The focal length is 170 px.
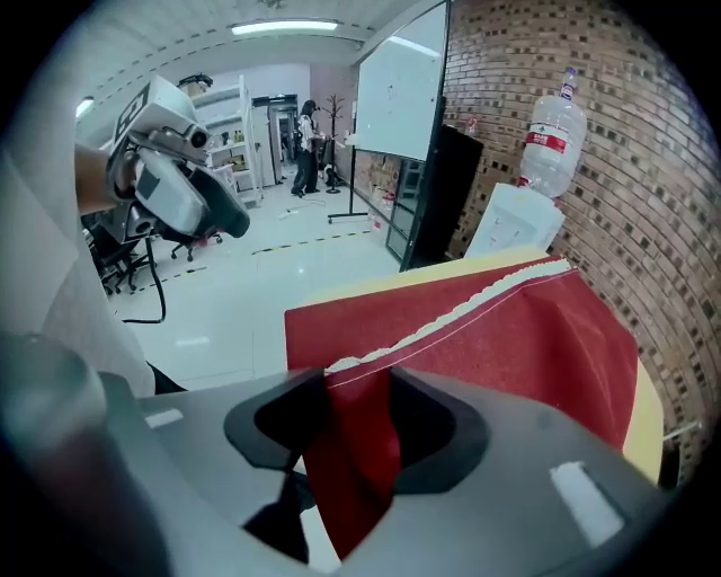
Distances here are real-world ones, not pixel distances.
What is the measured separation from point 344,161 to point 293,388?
3943 millimetres

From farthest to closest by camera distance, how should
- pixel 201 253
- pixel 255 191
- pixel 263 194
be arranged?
1. pixel 263 194
2. pixel 255 191
3. pixel 201 253

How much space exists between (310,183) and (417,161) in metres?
2.67

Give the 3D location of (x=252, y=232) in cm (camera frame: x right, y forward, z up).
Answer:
(-123.9, 179.6, 60.6)

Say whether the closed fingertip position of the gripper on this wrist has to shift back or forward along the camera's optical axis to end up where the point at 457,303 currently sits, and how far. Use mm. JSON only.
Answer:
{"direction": "forward", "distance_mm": 45}

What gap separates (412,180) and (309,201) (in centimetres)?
201.7

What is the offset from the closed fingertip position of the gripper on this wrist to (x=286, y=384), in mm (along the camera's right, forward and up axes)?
(-31, -27, -1)

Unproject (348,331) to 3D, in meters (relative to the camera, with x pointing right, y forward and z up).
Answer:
(-0.007, 0.136, -0.039)

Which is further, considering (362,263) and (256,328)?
(362,263)

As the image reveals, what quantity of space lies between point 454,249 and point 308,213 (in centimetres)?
186.0

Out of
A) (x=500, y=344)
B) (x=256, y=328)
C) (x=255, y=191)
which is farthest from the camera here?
(x=255, y=191)

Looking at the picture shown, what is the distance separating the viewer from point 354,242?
167.7 centimetres

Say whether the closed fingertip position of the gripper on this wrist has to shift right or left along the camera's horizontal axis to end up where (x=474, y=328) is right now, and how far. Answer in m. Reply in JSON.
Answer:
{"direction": "right", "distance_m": 0.115}

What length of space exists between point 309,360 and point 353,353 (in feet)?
0.11

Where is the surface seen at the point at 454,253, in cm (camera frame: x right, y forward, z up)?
(84.9, 136.6, 27.0)

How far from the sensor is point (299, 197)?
270.5cm

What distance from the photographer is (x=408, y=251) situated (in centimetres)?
103.5

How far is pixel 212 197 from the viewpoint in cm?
13.2

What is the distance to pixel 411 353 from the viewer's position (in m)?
0.12

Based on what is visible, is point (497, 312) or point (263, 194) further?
point (263, 194)

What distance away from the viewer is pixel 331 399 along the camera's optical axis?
10.9 centimetres

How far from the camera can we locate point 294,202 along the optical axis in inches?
99.91

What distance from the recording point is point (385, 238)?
5.252ft

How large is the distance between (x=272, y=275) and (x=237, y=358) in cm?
69.5

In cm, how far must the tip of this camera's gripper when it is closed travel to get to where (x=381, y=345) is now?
3.5

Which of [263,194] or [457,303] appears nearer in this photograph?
[457,303]

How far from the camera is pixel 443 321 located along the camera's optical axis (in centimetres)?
14.1
